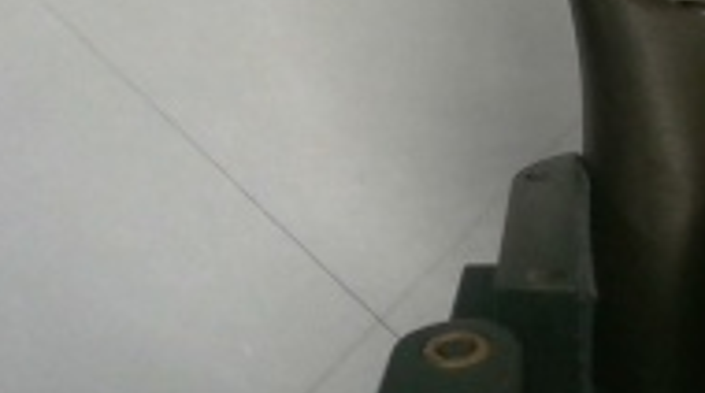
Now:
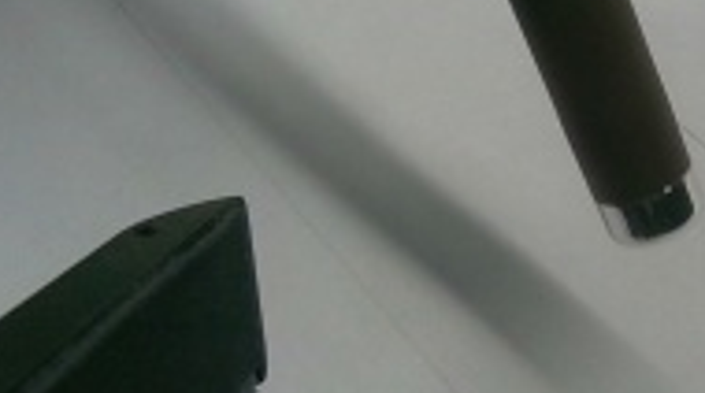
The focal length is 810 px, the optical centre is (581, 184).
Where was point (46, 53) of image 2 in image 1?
out of view
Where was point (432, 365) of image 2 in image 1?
[69, 25]
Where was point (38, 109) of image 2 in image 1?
out of view
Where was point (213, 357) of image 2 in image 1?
on the gripper
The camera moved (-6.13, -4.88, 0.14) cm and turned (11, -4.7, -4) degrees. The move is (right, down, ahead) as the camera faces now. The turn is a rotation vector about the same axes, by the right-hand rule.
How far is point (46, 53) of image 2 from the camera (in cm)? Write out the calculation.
In image 1: out of view, so can't triangulate
Depth by eye ≈ 22.9 cm
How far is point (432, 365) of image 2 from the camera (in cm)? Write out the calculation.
In image 1: (69, 25)
Lens distortion: small
Without the rotation = (69, 25) rotated by (-11, 4.7, 4) degrees = (174, 155)
Disparity in x = 174 − 432 = -258 px
Pixels from centre = 174 − 581 = -407 px
Depth = (focal length × move right − pixels from centre × move ahead) ÷ disparity = (810 × (-6.13) − (-407) × 0.14) ÷ (-258) = (-4965.3 − (-56.98)) ÷ (-258) = -4908.32 ÷ (-258) = 19.0 cm
